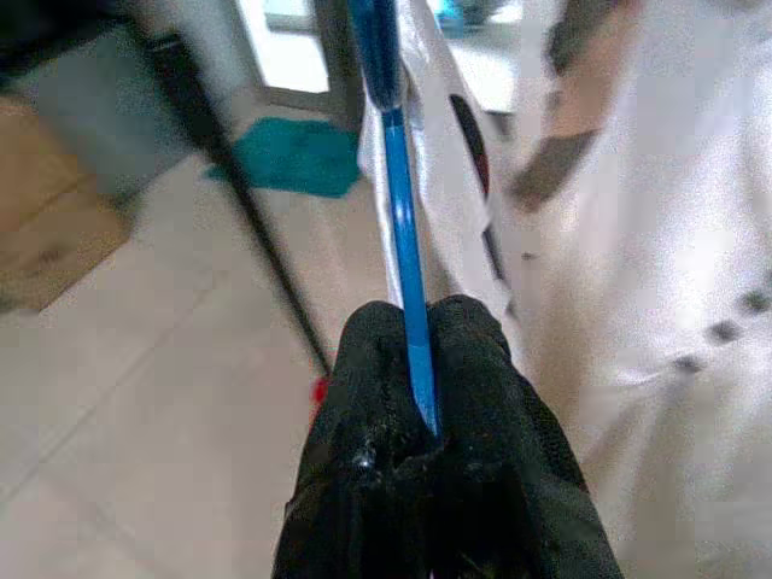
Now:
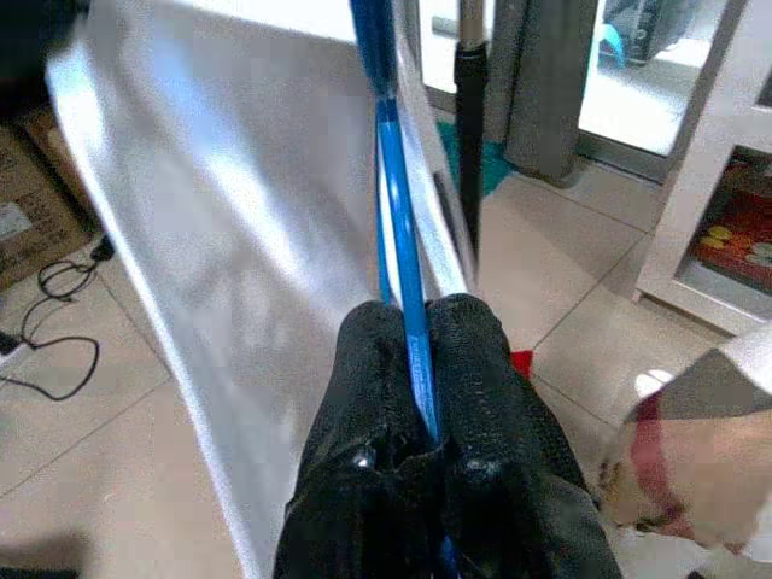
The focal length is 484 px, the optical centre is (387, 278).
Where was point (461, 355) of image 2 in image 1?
on the gripper
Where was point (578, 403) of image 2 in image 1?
hidden
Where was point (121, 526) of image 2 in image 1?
out of view
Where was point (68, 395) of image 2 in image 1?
out of view
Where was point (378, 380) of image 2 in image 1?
on the gripper
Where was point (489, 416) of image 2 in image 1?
on the gripper
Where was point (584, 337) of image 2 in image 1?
hidden
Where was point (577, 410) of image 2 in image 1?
hidden
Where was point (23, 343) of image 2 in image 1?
out of view
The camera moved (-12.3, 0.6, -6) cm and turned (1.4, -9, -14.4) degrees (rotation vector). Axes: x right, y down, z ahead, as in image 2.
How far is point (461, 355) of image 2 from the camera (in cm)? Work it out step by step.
In image 1: it moves with the camera, so can't triangulate
Estimated depth ≈ 7.5 cm
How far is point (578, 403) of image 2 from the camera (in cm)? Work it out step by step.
In image 1: hidden, so can't triangulate
Estimated depth ≈ 90.8 cm
